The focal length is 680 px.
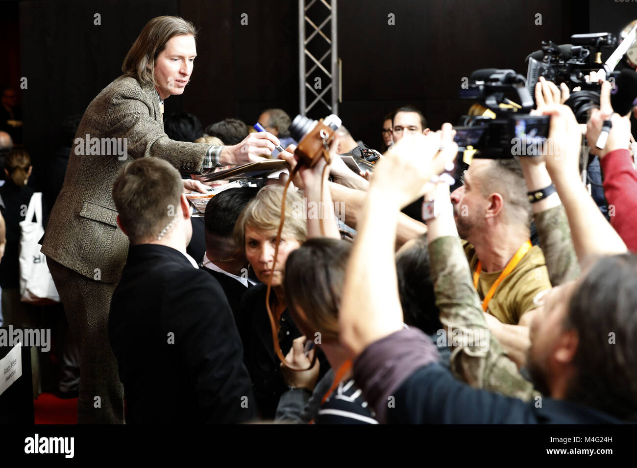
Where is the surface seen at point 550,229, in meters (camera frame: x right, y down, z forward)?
(0.46, -0.01, 1.33)

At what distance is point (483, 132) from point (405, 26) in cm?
473

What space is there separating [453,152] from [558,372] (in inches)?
14.0

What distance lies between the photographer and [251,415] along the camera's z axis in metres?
1.38

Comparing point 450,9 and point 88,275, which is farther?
point 450,9

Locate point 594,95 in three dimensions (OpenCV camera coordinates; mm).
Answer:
(636, -318, 1558)

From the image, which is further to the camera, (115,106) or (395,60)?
(395,60)

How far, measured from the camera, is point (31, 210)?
149 inches

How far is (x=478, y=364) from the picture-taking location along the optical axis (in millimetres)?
1048

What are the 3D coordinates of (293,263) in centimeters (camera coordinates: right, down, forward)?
(-4, 5, 110)

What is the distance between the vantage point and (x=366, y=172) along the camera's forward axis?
2176 mm

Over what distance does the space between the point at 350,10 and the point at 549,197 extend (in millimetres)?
4778

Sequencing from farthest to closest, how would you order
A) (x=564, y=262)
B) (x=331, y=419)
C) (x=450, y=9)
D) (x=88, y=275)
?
1. (x=450, y=9)
2. (x=88, y=275)
3. (x=564, y=262)
4. (x=331, y=419)

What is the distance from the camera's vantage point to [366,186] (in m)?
1.93

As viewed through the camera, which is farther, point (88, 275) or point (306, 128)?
point (88, 275)

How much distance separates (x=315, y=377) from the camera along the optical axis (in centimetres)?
156

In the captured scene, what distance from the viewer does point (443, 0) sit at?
18.7 ft

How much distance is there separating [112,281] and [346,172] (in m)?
0.79

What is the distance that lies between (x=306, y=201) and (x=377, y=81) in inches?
181

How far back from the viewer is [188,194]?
229 centimetres

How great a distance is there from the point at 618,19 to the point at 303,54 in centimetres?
243

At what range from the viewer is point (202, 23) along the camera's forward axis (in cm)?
575

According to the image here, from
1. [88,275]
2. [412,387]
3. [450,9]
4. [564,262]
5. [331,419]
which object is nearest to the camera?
[412,387]
